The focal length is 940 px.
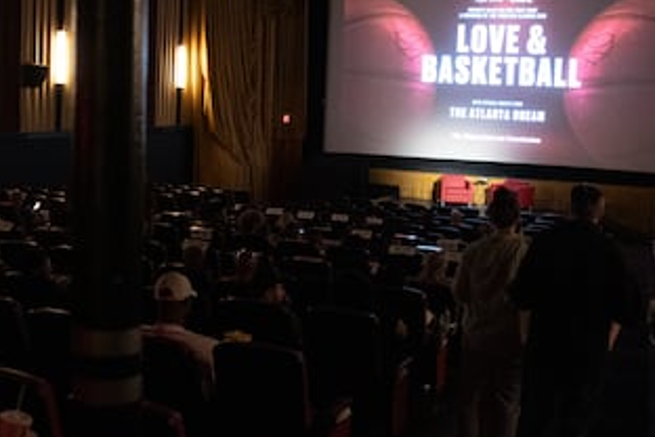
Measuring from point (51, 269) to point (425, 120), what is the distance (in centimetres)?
1222

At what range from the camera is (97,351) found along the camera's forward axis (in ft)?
6.12

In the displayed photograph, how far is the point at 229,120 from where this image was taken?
17.6 m

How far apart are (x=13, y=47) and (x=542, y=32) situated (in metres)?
8.87

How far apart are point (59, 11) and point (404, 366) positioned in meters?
10.6

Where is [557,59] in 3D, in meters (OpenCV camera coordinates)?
(3.90, -2.70, 16.39)

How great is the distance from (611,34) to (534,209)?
3.17 metres

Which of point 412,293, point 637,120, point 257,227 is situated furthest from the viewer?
point 637,120

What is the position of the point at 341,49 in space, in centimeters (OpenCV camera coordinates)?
(25, -320, 1793)

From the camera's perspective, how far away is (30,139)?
42.3 ft

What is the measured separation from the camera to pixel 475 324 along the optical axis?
439cm

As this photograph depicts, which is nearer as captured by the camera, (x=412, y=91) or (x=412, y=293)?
(x=412, y=293)

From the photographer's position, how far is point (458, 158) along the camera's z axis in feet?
56.1

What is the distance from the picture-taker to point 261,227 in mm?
7260

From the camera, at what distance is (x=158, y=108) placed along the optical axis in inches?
638

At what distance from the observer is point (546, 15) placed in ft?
53.7

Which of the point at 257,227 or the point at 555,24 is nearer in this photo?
the point at 257,227

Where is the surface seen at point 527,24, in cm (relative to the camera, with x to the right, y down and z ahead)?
(344, -334, 1653)

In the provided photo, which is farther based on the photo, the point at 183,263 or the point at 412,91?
the point at 412,91

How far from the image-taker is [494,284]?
171 inches

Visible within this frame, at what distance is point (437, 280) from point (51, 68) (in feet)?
30.1

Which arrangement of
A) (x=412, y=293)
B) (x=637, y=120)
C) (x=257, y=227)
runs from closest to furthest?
1. (x=412, y=293)
2. (x=257, y=227)
3. (x=637, y=120)

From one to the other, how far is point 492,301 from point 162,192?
7886 millimetres
